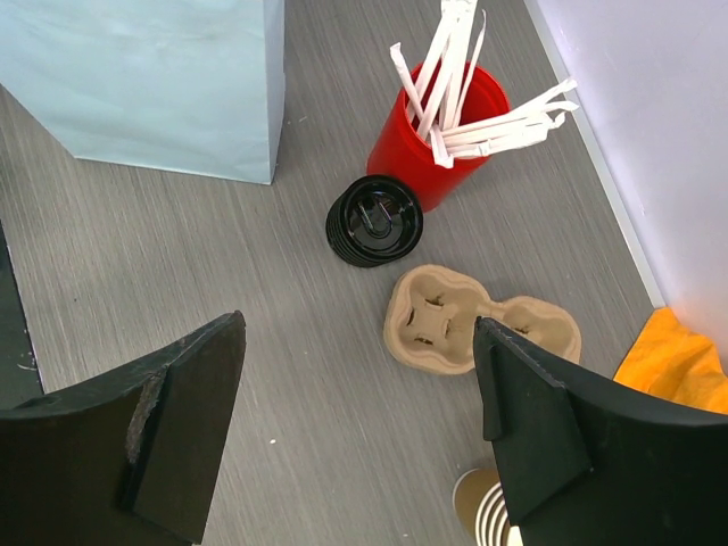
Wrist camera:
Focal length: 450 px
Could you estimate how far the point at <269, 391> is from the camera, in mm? 470 millimeters.
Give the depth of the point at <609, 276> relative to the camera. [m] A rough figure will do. 0.58 meters.
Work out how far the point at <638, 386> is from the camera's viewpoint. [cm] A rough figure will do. 54 centimeters.
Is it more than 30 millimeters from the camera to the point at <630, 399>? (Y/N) Y.
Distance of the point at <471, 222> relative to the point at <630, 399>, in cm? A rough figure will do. 49 centimeters.
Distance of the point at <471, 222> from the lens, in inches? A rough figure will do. 22 inches.
